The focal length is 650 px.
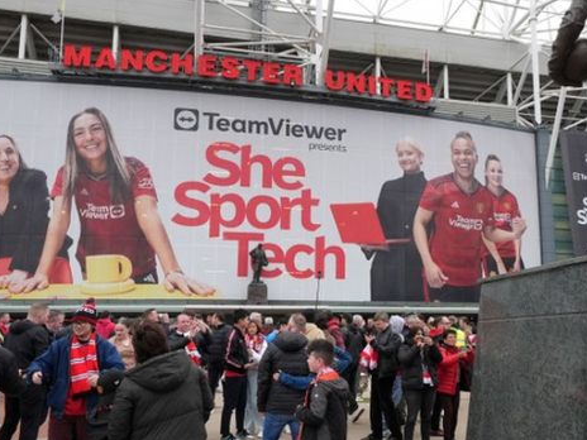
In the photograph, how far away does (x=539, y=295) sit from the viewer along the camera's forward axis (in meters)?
4.27

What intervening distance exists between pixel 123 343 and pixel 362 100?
72.1ft

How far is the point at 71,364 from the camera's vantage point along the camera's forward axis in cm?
677

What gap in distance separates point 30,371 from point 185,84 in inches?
831

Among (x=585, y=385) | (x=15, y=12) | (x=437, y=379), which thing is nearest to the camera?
(x=585, y=385)

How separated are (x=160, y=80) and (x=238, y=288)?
29.1 feet

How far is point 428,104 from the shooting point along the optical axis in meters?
28.6

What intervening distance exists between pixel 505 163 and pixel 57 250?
62.0 ft

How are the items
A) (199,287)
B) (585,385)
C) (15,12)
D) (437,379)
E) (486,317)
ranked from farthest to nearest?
(15,12), (199,287), (437,379), (486,317), (585,385)

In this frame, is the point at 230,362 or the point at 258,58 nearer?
the point at 230,362

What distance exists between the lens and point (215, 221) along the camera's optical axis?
26.2 metres

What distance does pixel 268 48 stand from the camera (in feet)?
113

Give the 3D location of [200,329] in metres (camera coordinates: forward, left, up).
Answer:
(12.64, 1.69, -2.04)

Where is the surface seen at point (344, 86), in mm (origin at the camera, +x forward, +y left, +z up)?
(28113, -2264, 5787)

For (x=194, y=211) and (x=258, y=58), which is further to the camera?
(x=258, y=58)

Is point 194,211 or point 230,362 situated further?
point 194,211

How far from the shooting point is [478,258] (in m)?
28.0

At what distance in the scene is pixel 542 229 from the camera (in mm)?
28744

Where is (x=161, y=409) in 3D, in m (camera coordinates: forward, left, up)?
(4.74, 0.90, -1.31)

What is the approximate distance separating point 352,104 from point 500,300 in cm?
2405

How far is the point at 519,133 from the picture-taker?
96.9ft

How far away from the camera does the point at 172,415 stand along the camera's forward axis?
4.75m

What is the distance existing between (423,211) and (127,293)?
1234cm
